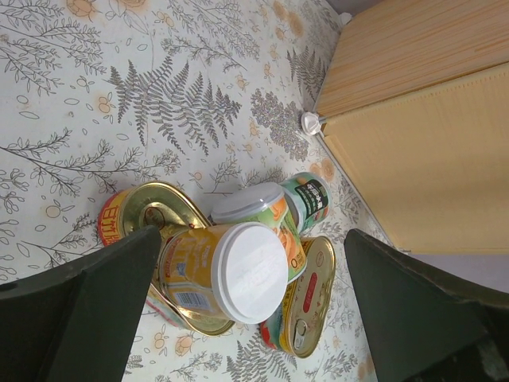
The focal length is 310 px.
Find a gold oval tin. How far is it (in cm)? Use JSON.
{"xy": [292, 330], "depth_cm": 33.8}
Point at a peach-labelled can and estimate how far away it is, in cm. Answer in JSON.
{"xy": [221, 270], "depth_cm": 18.4}
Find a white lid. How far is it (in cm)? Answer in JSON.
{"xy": [250, 264], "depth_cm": 19.8}
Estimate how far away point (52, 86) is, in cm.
22.7
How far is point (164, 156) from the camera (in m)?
0.29
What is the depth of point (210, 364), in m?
0.30
